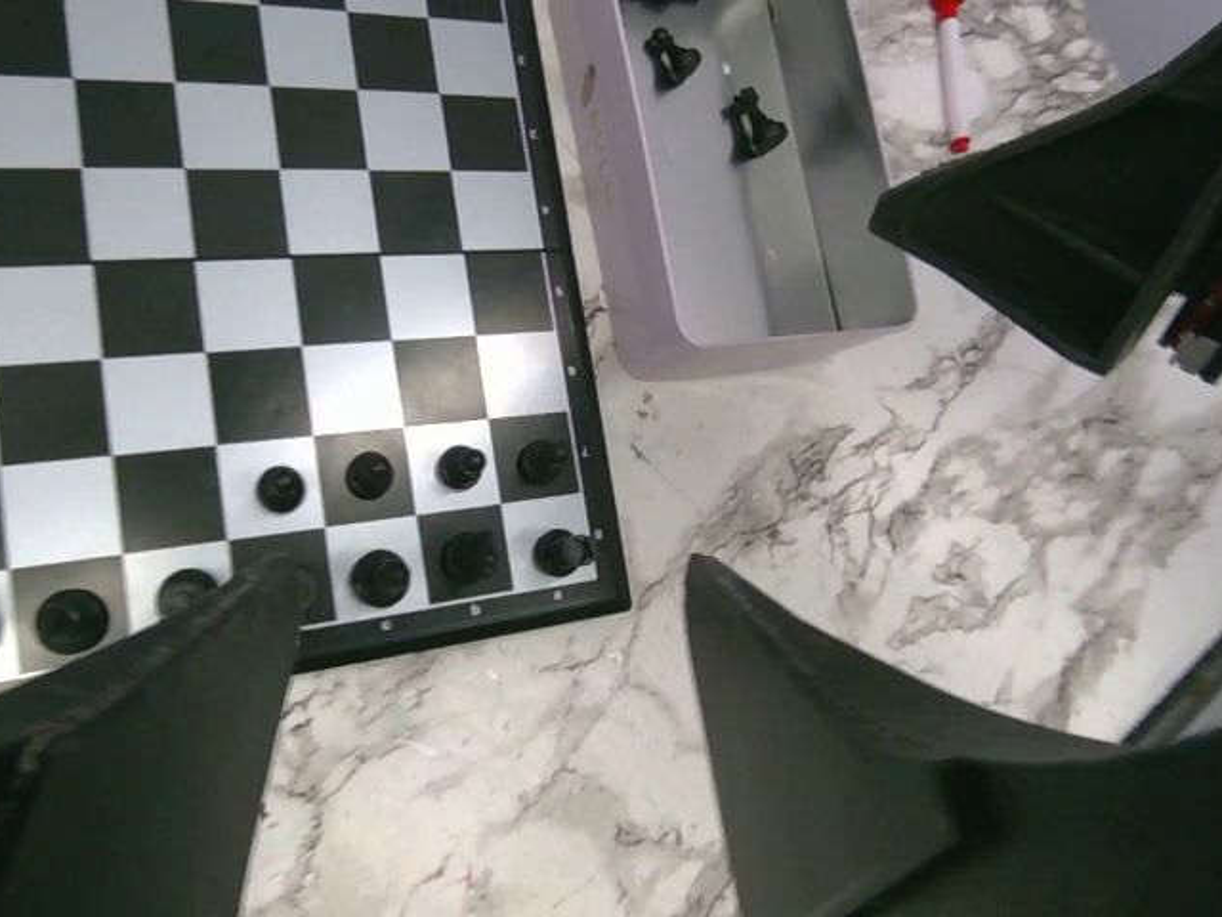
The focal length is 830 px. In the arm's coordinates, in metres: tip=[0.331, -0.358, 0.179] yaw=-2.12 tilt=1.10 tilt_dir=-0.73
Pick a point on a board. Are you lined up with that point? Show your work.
Board: at (96, 249)
Spot straight below the gripper: (370, 600)
Offset right in the picture ~ -0.093 m
Offset up in the picture ~ 0.112 m
Picture right, in the arm's axes = (cos(yaw), sin(yaw)) = (cos(-2.12), sin(-2.12)) = (-0.522, -0.853)
Picture up, in the arm's axes = (-sin(yaw), cos(yaw)) = (0.853, -0.522)
Move = offset right * picture right + offset up * picture up = -0.093 * (-0.522, -0.853) + 0.112 * (0.853, -0.522) = (0.144, 0.021) m
New position = tip + move = (0.331, -0.358) + (0.144, 0.021) = (0.475, -0.337) m
Length of the move = sqrt(0.144**2 + 0.021**2) = 0.146 m
Lined up (within 0.02 m)? 0.146 >= 0.02, so no
